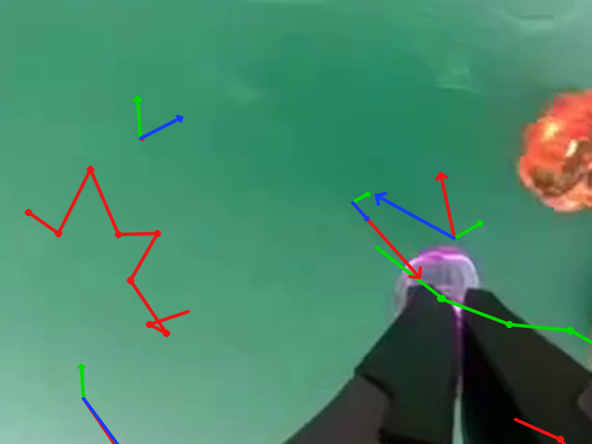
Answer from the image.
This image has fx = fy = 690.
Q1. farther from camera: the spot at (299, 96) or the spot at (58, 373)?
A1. My answer is the spot at (58, 373).

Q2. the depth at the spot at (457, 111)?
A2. I'd estimate 12.5 cm.

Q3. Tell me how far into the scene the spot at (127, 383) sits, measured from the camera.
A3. 15.4 cm or so.

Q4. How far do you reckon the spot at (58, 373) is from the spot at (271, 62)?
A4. They're about 8.2 cm apart.

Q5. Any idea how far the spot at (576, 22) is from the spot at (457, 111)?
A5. Roughly 2.6 cm.

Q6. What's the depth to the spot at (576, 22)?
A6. Looks like 11.6 cm.

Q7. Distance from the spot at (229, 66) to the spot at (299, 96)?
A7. It's about 1.4 cm.

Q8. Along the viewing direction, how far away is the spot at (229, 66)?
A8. That's 12.9 cm.

